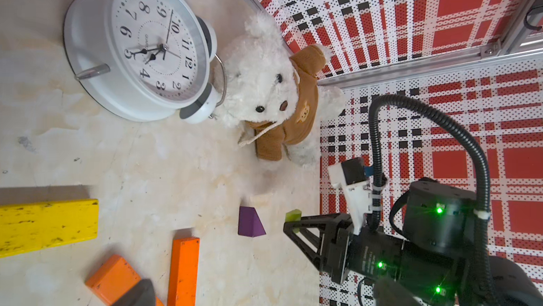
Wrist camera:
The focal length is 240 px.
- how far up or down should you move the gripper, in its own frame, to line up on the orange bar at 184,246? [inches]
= down: 4.5
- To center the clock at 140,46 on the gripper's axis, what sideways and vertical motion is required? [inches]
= left: 4.0, up: 3.0
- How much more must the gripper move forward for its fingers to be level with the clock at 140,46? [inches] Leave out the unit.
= 5.9
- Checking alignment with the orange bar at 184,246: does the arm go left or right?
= left
